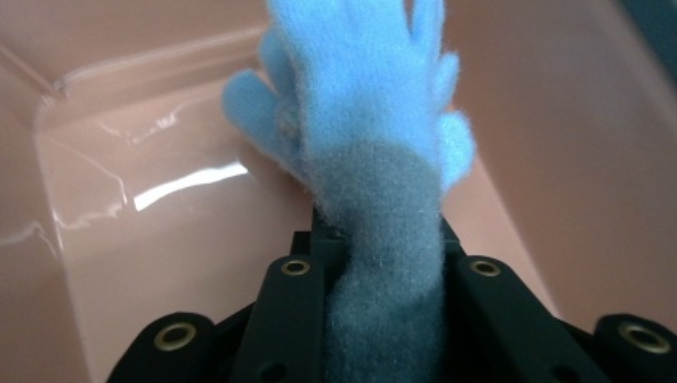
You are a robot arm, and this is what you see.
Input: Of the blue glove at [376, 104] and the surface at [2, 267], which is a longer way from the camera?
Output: It's the surface at [2, 267].
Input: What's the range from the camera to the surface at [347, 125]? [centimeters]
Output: Estimated at 8.9 cm.
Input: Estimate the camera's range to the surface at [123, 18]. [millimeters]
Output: Looks like 128 mm.
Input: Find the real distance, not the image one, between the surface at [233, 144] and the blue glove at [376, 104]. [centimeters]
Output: Roughly 7.9 cm in a straight line.
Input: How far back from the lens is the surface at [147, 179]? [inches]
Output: Close to 5.4 in.
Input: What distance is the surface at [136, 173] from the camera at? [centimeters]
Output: 13.8 cm, roughly.
